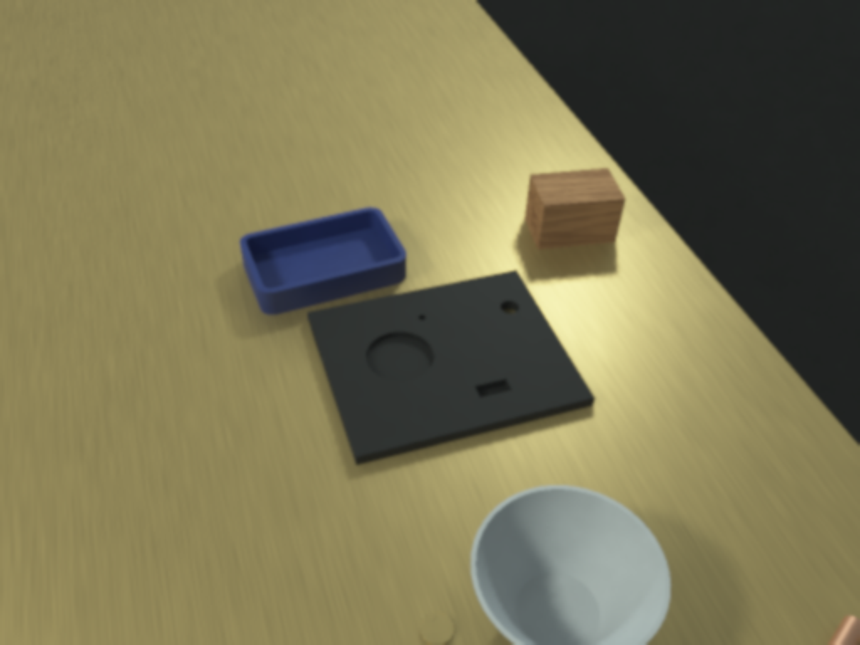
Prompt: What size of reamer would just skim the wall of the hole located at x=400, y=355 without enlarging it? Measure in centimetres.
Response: 5.1

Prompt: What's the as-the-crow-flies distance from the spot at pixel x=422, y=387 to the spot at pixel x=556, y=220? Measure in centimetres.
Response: 20.7

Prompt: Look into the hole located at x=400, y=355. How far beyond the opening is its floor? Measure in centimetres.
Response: 0.6

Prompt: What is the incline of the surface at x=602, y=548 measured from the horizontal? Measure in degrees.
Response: 60

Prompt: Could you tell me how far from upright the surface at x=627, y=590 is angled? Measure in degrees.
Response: 31

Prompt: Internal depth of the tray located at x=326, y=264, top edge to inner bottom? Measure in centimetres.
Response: 1.9

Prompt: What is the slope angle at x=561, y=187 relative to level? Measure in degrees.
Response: 0

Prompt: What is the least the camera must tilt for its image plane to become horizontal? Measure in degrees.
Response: 46

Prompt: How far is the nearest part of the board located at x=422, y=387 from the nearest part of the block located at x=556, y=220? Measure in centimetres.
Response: 4.3

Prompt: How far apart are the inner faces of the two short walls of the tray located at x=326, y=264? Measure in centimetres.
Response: 11.4

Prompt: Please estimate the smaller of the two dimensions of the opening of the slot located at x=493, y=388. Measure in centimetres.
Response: 1.1

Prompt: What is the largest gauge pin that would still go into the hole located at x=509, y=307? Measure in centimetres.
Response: 1.5

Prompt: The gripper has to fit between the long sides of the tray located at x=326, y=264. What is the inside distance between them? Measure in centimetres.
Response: 6.7

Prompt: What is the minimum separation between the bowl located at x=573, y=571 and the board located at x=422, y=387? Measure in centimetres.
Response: 9.7

